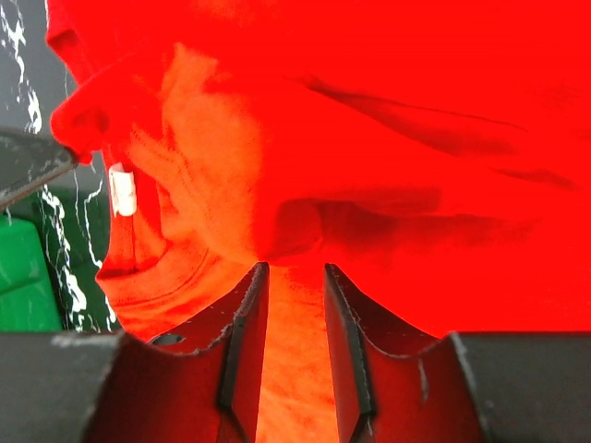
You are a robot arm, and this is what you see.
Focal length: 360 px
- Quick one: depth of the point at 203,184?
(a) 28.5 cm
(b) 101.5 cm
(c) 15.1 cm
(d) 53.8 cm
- c
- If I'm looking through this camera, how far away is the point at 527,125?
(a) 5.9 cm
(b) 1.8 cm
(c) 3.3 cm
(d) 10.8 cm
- d
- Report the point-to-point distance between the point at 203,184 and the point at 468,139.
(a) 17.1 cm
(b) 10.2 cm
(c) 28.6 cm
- b
